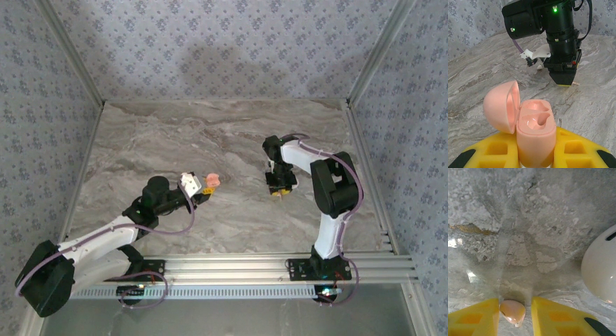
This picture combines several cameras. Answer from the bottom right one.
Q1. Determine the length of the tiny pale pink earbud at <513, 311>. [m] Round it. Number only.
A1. 0.02

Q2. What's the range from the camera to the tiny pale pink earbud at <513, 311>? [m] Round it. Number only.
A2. 0.09

